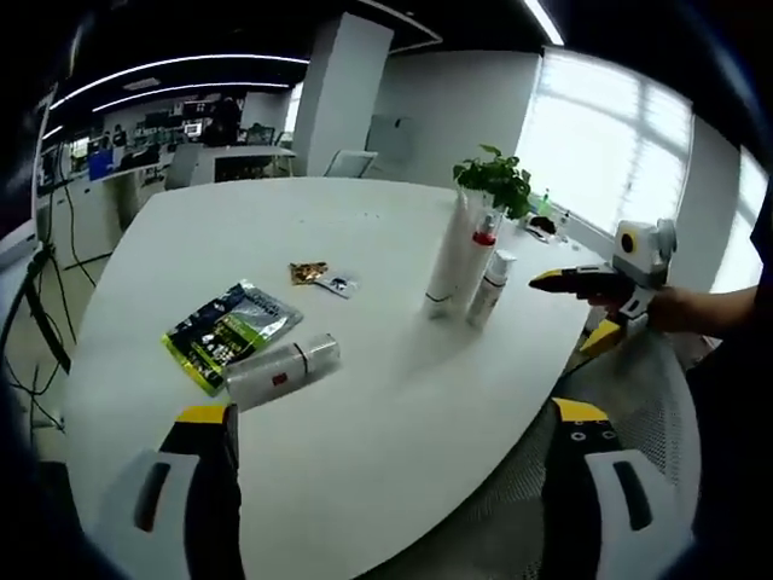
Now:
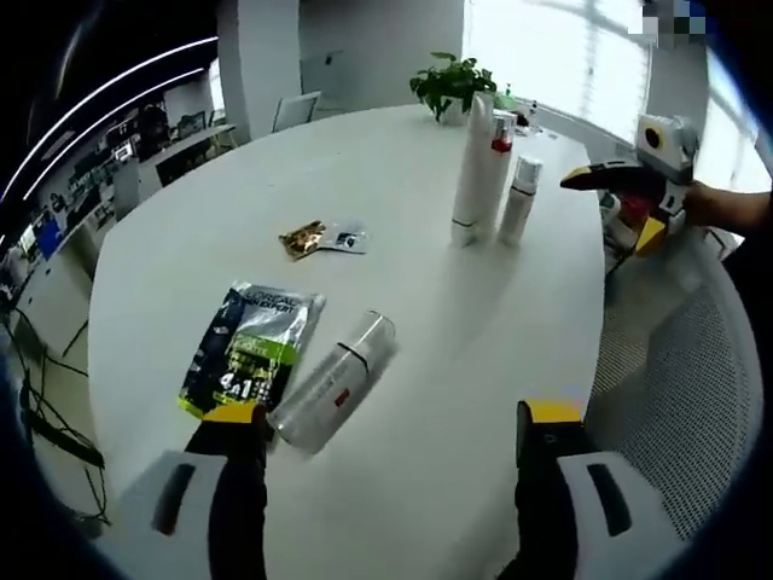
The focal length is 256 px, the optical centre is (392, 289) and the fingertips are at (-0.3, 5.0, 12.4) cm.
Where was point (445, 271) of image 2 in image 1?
[407, 330]
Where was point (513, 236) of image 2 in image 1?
[479, 319]
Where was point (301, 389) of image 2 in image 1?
[253, 360]
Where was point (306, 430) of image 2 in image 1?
[243, 388]
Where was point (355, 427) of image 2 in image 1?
[281, 405]
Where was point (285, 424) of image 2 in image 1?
[232, 379]
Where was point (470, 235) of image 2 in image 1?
[438, 309]
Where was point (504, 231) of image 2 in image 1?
[471, 313]
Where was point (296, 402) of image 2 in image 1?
[247, 369]
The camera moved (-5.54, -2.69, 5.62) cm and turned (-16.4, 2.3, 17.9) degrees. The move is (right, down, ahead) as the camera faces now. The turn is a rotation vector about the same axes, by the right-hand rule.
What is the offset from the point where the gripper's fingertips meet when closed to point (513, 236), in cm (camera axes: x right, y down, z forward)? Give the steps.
In image 1: (479, 319)
Lens distortion: too large to triangulate
Depth by eye ≈ 30.3 cm
Right of the camera ≈ 15.9 cm
Down from the camera ≈ -6.9 cm
From the fingertips = (right, down, depth) - fingertips = (15.9, -6.9, 30.3) - (-0.3, 5.0, 12.4) = (16.2, -11.9, 17.9) cm
If I closed now, would that point be between the fingertips? no
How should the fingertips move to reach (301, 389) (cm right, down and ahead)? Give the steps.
In image 1: (253, 360)
Lens distortion: too large to triangulate
Depth by eye ≈ 16.3 cm
Right of the camera ≈ -6.5 cm
Down from the camera ≈ 7.1 cm
From the fingertips = (right, down, depth) - fingertips = (-6.5, 7.1, 16.3) - (-0.3, 5.0, 12.4) = (-6.2, 2.1, 3.9) cm
If I closed now, would that point be between the fingertips? no
